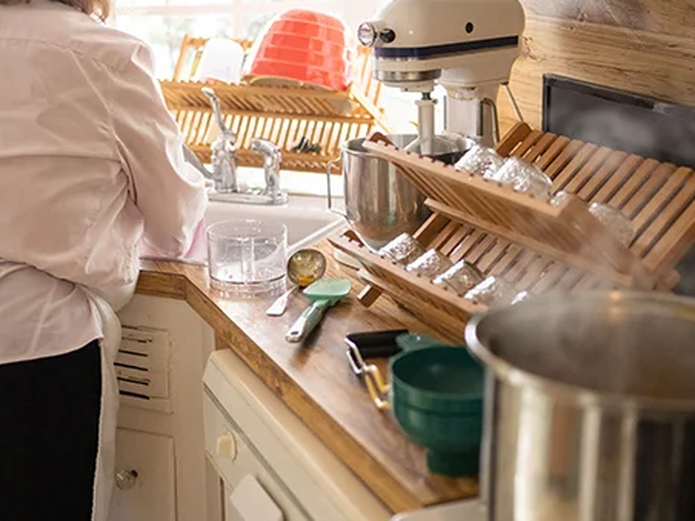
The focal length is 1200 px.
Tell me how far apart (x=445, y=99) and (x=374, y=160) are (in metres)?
0.64

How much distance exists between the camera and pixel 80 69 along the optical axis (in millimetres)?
1898

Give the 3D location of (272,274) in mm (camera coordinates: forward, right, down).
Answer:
(2021, -125, 23)

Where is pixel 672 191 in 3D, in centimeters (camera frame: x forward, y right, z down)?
(155, 42, -9)

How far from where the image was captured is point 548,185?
5.28ft

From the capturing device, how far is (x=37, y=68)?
188 cm

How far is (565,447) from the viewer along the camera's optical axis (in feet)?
3.13

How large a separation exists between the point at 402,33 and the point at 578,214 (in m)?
0.53

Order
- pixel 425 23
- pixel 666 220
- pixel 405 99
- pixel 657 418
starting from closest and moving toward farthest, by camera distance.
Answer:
pixel 657 418
pixel 666 220
pixel 425 23
pixel 405 99

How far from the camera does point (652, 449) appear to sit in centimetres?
92

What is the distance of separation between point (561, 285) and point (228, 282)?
63 cm

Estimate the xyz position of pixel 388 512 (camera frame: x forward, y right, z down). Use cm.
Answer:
(135, 5, 28)

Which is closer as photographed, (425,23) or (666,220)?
(666,220)

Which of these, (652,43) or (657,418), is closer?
(657,418)

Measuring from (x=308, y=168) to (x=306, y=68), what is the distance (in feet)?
0.77

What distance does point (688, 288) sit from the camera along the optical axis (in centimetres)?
163

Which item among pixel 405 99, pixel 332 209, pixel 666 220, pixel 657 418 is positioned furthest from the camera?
pixel 405 99

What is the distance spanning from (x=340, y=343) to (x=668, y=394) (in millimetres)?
674

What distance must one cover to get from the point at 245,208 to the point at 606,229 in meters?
1.20

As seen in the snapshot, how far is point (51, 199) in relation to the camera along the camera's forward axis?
1902 millimetres

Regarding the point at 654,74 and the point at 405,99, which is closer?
the point at 654,74

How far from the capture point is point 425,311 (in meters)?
1.72

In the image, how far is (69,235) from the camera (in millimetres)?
1931
